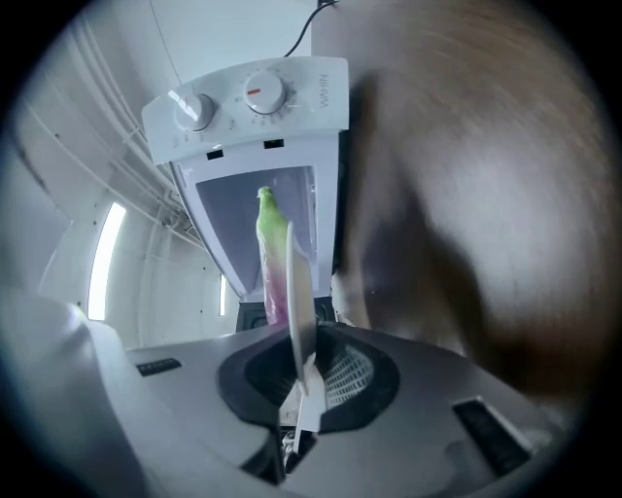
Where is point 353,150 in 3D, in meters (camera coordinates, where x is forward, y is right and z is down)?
(0.156, 0.050, -0.117)

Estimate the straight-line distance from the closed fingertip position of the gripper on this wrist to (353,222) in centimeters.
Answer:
14.4

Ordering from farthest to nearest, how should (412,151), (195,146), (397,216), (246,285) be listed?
(246,285) > (195,146) > (397,216) > (412,151)

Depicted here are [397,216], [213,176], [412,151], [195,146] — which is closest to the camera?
[412,151]

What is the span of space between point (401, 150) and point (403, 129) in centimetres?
1.4

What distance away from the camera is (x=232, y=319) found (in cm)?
346.5

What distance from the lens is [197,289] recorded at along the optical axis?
2821 mm

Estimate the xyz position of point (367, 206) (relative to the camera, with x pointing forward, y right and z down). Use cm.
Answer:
(15.1, 6.0, -4.3)

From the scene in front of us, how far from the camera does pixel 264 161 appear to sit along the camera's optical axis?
0.547 feet

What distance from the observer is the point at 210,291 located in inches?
122.55

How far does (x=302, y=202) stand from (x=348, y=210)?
28.8 centimetres

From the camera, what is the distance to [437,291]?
70 mm

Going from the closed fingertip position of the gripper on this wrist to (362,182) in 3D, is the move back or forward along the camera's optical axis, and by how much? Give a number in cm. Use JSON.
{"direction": "forward", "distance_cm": 4.4}

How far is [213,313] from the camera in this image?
3067mm

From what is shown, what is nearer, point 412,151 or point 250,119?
point 412,151

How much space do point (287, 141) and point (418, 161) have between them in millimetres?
145

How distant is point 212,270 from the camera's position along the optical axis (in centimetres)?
325.7

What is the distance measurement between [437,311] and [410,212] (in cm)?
6.6

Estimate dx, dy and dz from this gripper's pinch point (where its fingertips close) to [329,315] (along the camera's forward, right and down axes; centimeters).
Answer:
(20.8, 4.7, 10.4)

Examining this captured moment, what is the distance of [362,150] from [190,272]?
376.4cm

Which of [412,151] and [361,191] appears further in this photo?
[361,191]

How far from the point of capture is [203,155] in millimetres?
145

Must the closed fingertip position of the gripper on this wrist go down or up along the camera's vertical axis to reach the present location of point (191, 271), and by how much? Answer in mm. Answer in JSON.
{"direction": "down", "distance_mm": 511}

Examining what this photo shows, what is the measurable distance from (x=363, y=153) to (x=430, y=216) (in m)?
0.10

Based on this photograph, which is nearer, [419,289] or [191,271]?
[419,289]

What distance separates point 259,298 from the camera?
33.9 centimetres

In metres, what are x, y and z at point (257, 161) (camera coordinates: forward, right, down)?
(0.166, -0.070, -0.108)
